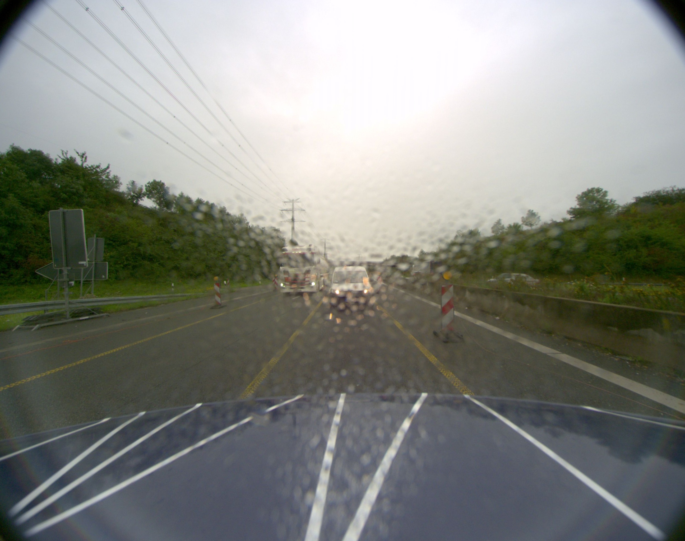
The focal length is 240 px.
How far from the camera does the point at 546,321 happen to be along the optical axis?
568 centimetres

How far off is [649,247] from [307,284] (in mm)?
52002

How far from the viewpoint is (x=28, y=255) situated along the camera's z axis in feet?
66.3

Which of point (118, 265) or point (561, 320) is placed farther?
point (118, 265)

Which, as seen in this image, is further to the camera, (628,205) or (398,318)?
(628,205)

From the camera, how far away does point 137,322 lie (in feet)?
29.3

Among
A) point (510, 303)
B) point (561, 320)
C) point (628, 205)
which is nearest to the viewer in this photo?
point (561, 320)

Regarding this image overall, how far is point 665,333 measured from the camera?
11.5ft

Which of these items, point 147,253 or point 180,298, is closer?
point 180,298

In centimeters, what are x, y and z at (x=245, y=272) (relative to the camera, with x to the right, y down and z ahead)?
(-1621, -18, 3984)

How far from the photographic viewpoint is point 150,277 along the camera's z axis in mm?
25742

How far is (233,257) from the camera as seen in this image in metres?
38.1

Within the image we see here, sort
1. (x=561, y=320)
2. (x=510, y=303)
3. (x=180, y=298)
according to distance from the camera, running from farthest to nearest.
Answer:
(x=180, y=298)
(x=510, y=303)
(x=561, y=320)

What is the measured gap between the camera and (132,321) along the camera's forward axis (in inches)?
354

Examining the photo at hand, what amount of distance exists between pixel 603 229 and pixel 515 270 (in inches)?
552

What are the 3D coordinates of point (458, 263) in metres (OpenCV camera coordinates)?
(33.59, -2.82, 70.62)

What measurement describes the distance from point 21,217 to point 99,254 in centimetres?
1480

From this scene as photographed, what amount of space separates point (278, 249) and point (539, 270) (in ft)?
208

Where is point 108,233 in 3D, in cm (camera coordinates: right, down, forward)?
(-2353, -401, 2409)

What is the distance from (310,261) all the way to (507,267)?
50.5m

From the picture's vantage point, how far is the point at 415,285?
60.1 feet

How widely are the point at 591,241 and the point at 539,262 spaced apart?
25.1 feet

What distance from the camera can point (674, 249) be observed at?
34934 millimetres
